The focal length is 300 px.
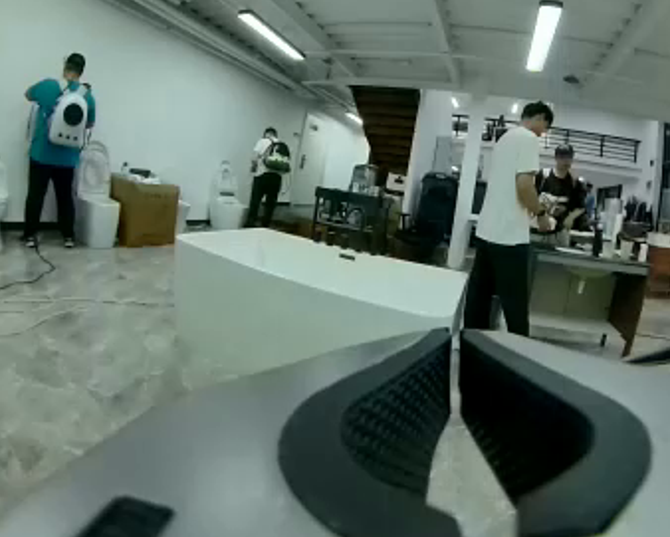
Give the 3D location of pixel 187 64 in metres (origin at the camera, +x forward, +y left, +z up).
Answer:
(3.548, 2.196, 2.507)

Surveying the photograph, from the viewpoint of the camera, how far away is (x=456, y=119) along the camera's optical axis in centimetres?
466.8

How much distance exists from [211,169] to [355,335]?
13.935 ft

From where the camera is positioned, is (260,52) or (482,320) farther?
(260,52)

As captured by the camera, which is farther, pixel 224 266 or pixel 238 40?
pixel 238 40

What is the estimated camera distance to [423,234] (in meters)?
3.918

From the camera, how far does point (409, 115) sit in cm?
476.2

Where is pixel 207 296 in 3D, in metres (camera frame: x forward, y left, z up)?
(1.583, 0.630, -0.149)

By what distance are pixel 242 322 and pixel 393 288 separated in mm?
784

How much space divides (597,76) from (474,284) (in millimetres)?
3352

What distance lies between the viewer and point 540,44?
5.563 ft

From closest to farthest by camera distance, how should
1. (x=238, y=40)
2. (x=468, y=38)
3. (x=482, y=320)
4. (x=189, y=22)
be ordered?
(x=482, y=320), (x=468, y=38), (x=189, y=22), (x=238, y=40)

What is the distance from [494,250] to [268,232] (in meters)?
1.519

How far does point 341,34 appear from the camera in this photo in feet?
10.487

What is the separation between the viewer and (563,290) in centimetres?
184.5

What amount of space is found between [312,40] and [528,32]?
2625 millimetres

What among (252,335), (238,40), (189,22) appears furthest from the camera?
(238,40)

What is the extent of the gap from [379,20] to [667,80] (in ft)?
12.080

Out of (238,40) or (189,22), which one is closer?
(189,22)

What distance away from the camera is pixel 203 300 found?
1.605 m

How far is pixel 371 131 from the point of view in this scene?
5.384m

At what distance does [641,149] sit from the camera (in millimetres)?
3909

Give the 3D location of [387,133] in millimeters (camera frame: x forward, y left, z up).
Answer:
(5246, -880, 2514)
